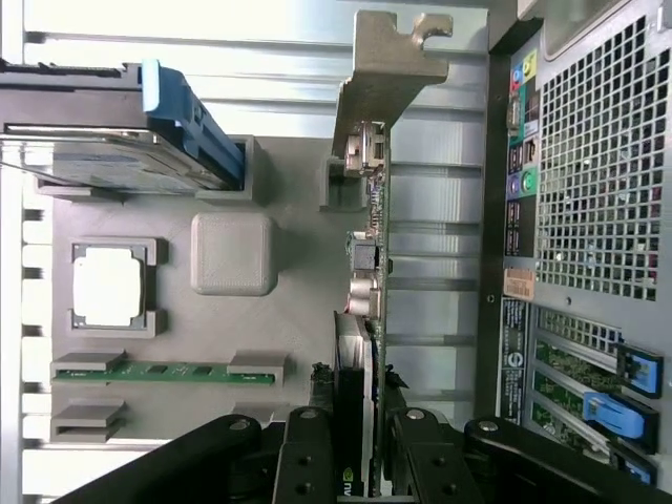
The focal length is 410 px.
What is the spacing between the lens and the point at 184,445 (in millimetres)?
90

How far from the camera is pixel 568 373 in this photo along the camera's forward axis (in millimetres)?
222

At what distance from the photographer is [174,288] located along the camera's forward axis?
27.7 cm

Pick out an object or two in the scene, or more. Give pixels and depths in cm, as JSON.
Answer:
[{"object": "gpu", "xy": [368, 306], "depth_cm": 14.3}]

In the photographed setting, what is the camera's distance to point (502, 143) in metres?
0.271

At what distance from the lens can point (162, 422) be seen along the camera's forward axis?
28.0 centimetres

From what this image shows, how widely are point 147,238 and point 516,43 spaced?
0.861ft

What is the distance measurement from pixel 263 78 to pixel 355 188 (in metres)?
0.105

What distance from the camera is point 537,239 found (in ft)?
0.766

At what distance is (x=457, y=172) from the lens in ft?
0.944

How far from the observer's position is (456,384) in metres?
0.291

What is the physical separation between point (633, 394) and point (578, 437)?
0.238 feet

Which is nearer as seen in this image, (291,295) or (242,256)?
(242,256)

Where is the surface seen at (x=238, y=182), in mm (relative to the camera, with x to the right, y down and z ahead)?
(-55, -43, 237)

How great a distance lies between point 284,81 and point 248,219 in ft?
0.588

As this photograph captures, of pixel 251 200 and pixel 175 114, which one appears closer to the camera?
pixel 175 114

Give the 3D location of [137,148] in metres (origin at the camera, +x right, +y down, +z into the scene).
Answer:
(-0.070, -0.038, 0.144)

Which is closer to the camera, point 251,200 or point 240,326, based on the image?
point 251,200
